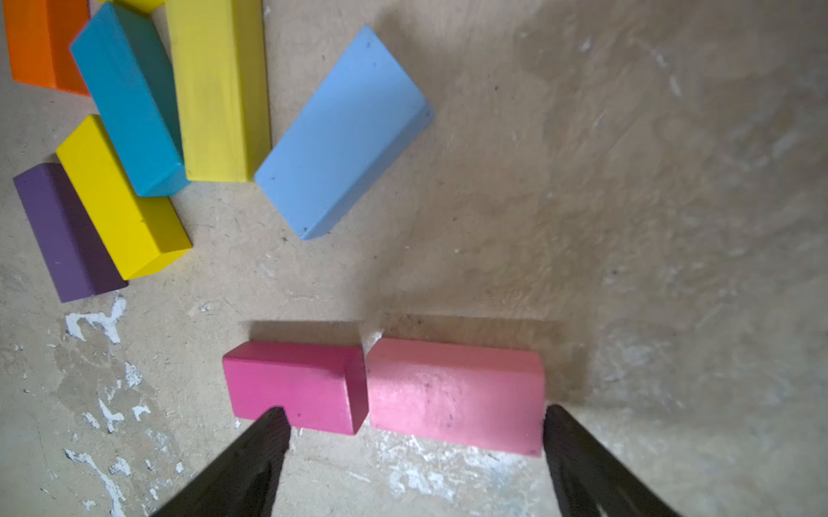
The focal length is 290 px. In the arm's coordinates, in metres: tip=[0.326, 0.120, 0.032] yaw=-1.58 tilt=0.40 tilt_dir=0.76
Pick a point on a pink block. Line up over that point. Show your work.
Pink block: at (453, 393)
Spot straight below the gripper: (417, 413)
Gap right in the picture ≈ 0.012 m
Gap up in the picture ≈ 0.009 m
Picture right, in the arm's axes = (cos(yaw), sin(yaw)) = (cos(-1.58), sin(-1.58)) = (-0.009, -1.000)
Picture up, in the arm's axes = (-sin(yaw), cos(yaw)) = (1.000, -0.009)
Move = gap right × picture right + gap up × picture up = 0.012 × (-0.009, -1.000) + 0.009 × (1.000, -0.009) = (0.009, -0.012) m
New position = tip + move = (0.326, 0.120) + (0.009, -0.012) = (0.335, 0.108) m
Distance to move = √(0.009² + (-0.012)²) = 0.015 m
Already lined up (within 0.02 m)? 0.015 < 0.02, so yes
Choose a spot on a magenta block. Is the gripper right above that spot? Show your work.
Magenta block: at (295, 384)
Spot straight below the gripper: (417, 413)
Gap right in the picture ≈ -0.050 m
Gap up in the picture ≈ 0.000 m
Picture right, in the arm's axes = (cos(yaw), sin(yaw)) = (cos(-1.58), sin(-1.58)) = (-0.009, -1.000)
Picture up, in the arm's axes = (-sin(yaw), cos(yaw)) = (1.000, -0.009)
Move = gap right × picture right + gap up × picture up = -0.050 × (-0.009, -1.000) + 0.000 × (1.000, -0.009) = (0.000, 0.050) m
New position = tip + move = (0.326, 0.120) + (0.000, 0.050) = (0.326, 0.170) m
Distance to move = √(0.000² + 0.050²) = 0.050 m
Lined up (within 0.02 m)? 0.050 ≥ 0.02, so no
